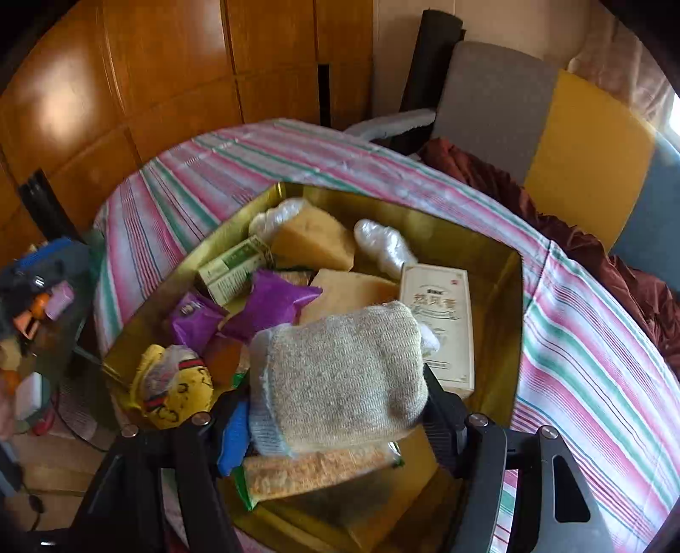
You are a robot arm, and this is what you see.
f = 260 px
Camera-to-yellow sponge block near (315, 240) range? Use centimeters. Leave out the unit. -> 21.3
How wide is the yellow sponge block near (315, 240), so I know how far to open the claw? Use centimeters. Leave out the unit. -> 7.1
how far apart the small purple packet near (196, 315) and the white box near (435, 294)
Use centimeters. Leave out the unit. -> 18.2
